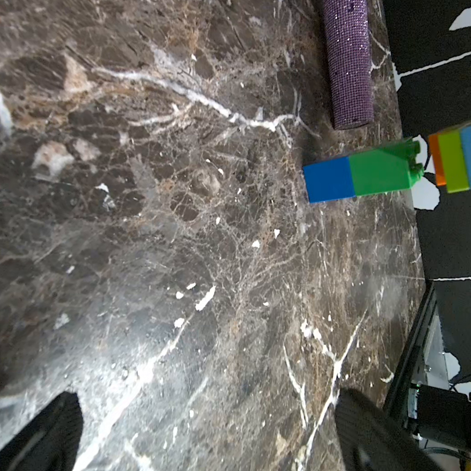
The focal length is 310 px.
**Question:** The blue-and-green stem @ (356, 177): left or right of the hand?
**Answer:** Right

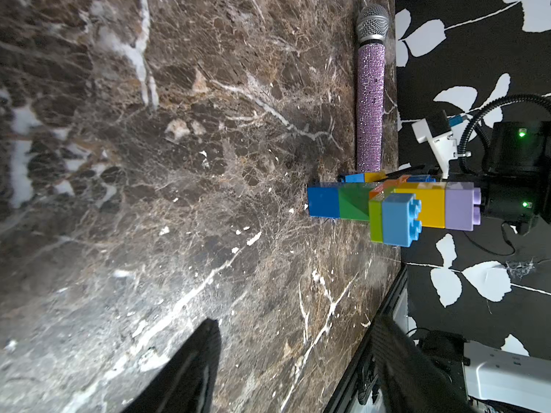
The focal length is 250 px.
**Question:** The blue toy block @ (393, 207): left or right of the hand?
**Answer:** Right

